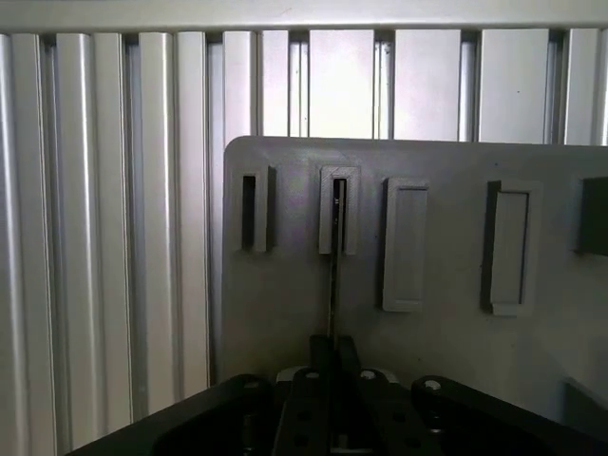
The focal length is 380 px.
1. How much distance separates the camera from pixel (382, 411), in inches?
3.4 inches
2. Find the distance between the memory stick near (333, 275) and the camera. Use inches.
6.6 inches
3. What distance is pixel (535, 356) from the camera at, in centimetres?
17.0 centimetres
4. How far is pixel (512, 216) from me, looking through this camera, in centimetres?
15.9 centimetres
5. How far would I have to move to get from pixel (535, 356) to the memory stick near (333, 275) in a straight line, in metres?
0.100 metres
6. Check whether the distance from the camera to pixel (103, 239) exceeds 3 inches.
yes
